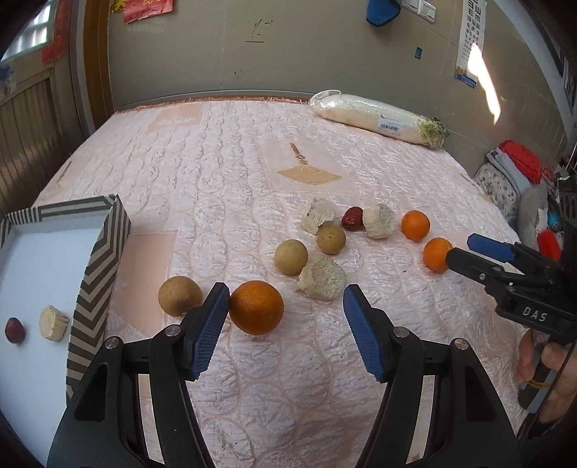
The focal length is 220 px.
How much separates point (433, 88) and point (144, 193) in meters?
0.984

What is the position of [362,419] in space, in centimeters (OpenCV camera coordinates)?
(4.7, 11.3, 9.5)

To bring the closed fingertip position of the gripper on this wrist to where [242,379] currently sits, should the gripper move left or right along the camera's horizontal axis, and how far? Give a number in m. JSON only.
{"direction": "left", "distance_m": 0.025}

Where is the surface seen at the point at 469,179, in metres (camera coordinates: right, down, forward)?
(0.410, -0.124, 0.356)

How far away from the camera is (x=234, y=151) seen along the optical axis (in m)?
0.271

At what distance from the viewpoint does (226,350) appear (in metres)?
0.119

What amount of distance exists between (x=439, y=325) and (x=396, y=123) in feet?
1.255

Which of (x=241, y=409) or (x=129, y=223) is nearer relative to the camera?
(x=241, y=409)

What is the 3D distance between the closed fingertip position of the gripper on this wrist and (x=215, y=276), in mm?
54

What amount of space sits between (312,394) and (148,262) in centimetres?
14.9

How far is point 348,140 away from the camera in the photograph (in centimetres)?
34.7

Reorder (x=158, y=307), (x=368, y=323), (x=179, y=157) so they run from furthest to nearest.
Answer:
(x=179, y=157)
(x=158, y=307)
(x=368, y=323)

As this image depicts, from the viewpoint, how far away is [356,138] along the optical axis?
35.9cm

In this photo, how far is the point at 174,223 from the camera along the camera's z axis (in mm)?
178

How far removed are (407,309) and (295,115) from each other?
0.396m

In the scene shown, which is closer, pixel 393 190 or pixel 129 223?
pixel 129 223

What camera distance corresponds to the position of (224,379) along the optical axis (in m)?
0.106

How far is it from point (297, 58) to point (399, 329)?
0.703m

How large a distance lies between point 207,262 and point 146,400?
0.109 meters

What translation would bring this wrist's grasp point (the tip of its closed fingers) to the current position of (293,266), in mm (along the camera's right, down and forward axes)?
(6, -13, 22)

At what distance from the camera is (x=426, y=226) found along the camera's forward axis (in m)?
0.191

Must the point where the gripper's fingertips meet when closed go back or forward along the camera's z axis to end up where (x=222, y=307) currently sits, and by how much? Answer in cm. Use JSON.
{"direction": "back", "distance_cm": 2.5}

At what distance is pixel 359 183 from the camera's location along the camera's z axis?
0.259 meters

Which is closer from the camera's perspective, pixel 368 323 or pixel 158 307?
pixel 368 323

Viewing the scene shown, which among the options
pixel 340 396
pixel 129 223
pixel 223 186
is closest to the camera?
pixel 340 396

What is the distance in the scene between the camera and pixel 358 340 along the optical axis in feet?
0.292

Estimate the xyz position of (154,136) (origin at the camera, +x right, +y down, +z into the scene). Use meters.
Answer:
(-0.211, -0.160, 0.288)
